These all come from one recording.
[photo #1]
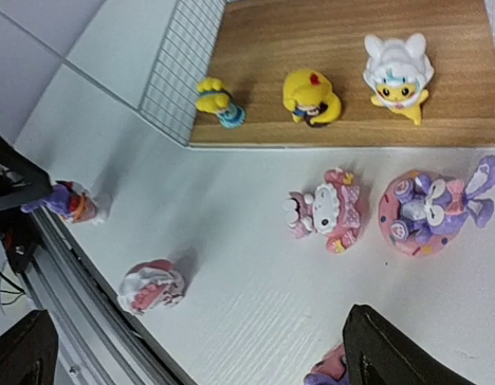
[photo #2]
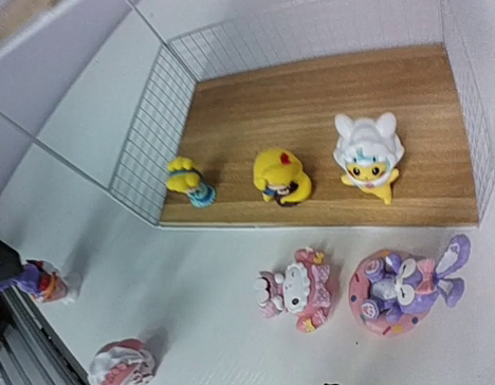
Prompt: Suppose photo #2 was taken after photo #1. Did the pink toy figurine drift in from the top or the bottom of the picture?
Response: the top

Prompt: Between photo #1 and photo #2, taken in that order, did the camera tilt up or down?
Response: up

